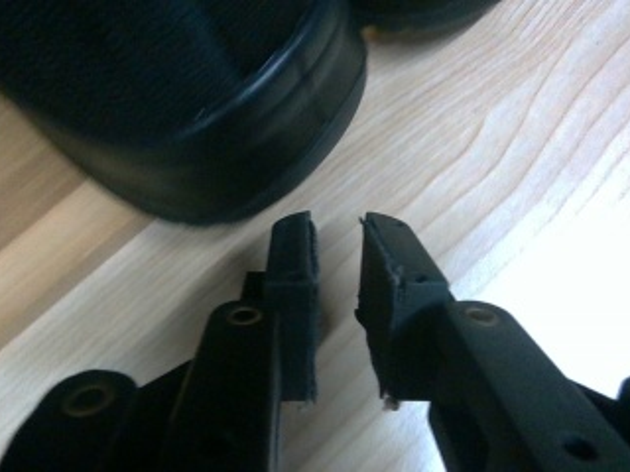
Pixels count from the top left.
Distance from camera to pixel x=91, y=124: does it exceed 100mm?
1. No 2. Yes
1
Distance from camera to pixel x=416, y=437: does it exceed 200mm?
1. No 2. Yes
1
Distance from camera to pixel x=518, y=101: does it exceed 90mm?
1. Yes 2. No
1
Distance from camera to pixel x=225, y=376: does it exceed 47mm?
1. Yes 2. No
1
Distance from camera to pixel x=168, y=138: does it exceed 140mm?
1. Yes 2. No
2
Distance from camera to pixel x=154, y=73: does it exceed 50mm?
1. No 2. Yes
2
